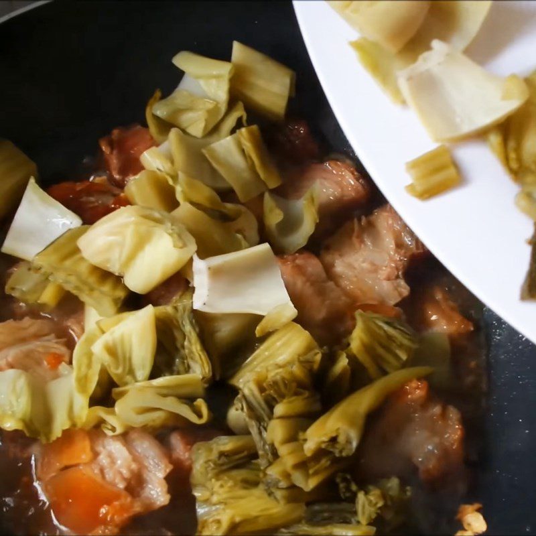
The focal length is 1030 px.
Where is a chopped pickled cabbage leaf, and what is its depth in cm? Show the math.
Position in the image: (277, 384)
Endpoints: (261, 462), (297, 325)
Size in the image = √((297 − 261)² + (462 − 325)²) = 142 px
Physical size ≈ 5.4 cm
Distance = focal length × physical size ÷ size in the image = 1030 × 5.4 ÷ 142 = 39.2 cm
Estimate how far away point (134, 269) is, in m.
0.426
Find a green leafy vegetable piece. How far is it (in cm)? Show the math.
Position in the image: (354, 415)
Endpoints: (306, 453), (425, 366)
Size in the image = √((425 − 306)² + (453 − 366)²) = 147 px
Physical size ≈ 5.5 cm
Distance = focal length × physical size ÷ size in the image = 1030 × 5.5 ÷ 147 = 38.5 cm
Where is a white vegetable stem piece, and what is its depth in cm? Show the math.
Position in the image: (458, 93)
Endpoints: (398, 78), (517, 108)
Size in the image = √((517 − 398)² + (108 − 78)²) = 123 px
Physical size ≈ 4.5 cm
Distance = focal length × physical size ÷ size in the image = 1030 × 4.5 ÷ 123 = 37.7 cm
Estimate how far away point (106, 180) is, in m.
0.486
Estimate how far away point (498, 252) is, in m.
0.372
